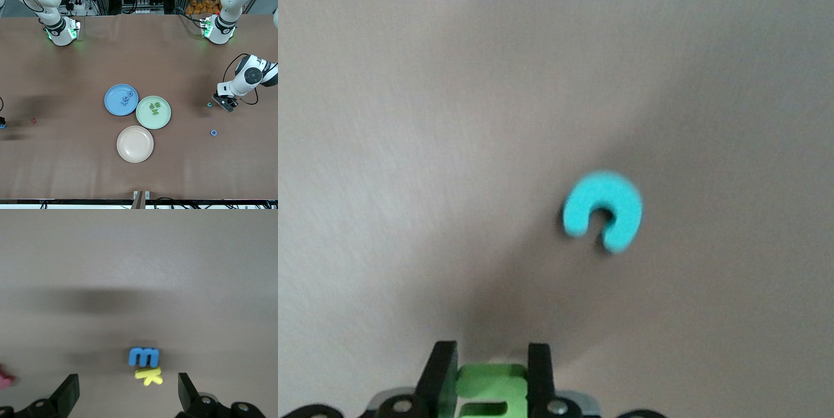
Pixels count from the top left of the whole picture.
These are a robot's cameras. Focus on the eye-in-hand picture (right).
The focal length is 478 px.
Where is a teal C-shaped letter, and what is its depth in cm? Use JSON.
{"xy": [602, 210], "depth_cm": 15.9}
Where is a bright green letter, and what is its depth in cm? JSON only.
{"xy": [491, 402], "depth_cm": 15.4}
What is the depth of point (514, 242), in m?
0.16
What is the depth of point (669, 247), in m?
0.16
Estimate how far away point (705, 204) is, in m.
0.16
